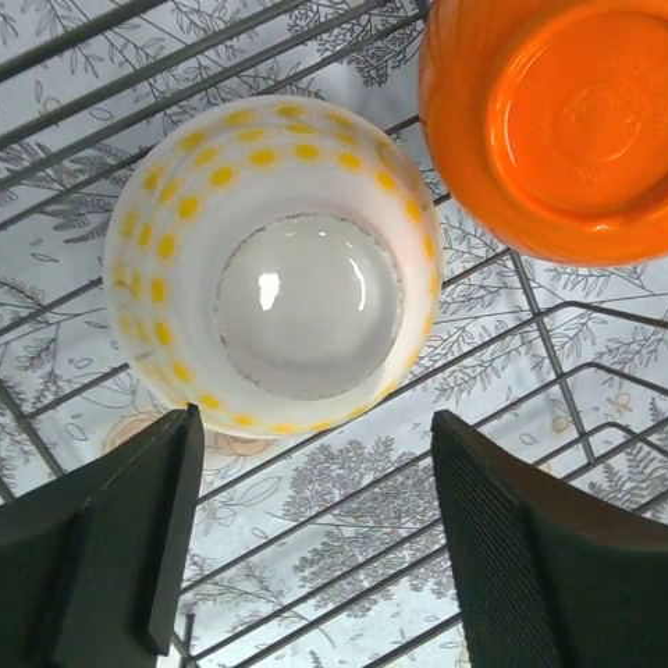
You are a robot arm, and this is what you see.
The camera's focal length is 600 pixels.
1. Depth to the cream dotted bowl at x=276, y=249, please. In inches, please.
5.9
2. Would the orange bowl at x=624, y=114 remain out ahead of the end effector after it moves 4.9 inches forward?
No
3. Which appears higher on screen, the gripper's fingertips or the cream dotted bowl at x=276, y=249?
The cream dotted bowl at x=276, y=249
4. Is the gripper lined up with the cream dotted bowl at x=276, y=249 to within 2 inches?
Yes
